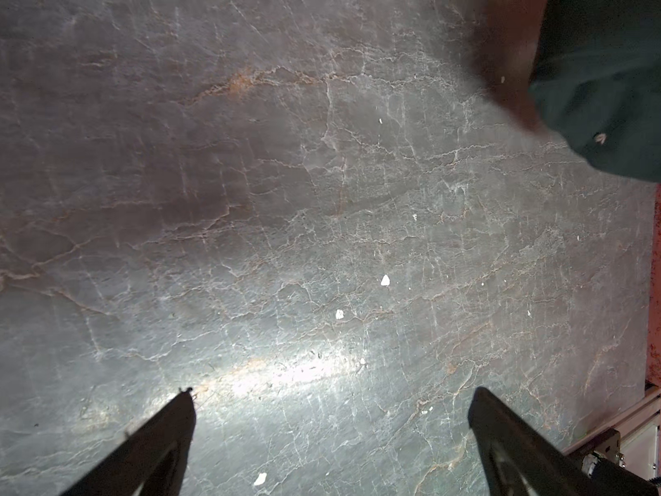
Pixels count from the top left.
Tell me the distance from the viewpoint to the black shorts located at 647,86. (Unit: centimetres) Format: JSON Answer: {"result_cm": 20.7}
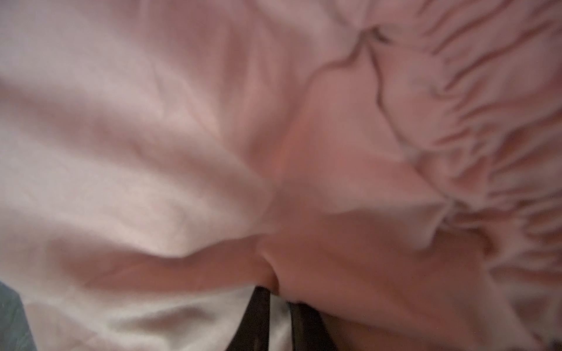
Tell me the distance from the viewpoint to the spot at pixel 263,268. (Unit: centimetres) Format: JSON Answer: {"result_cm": 9.4}
